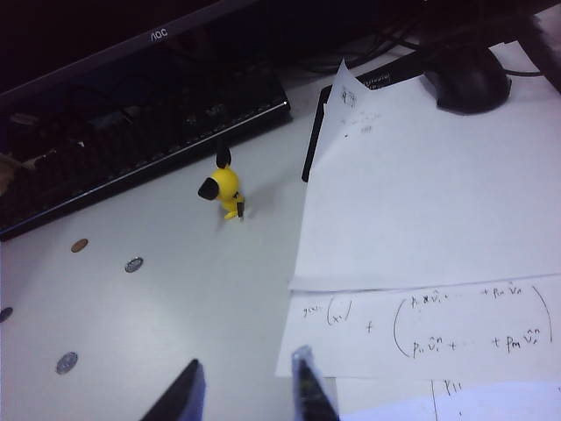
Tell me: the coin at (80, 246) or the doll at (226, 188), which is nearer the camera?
the doll

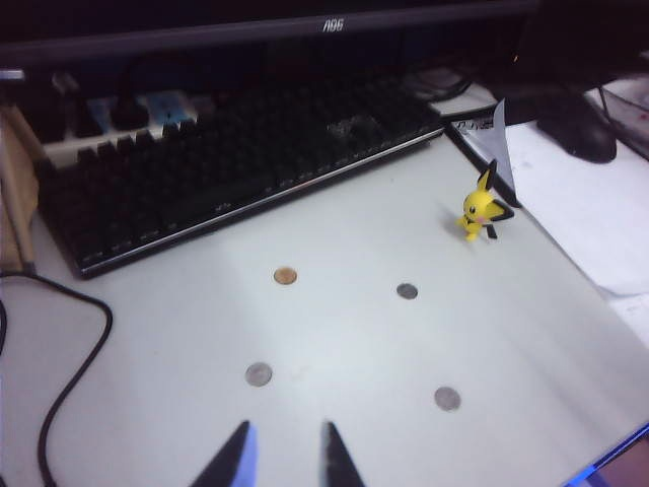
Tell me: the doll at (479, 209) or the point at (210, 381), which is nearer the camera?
the point at (210, 381)

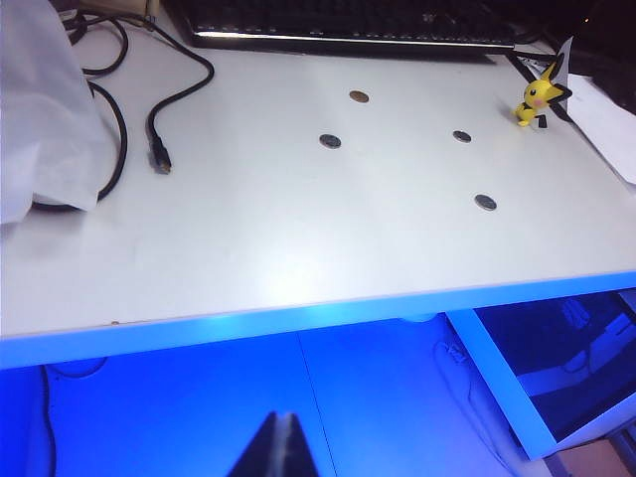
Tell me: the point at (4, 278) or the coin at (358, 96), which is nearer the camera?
the point at (4, 278)

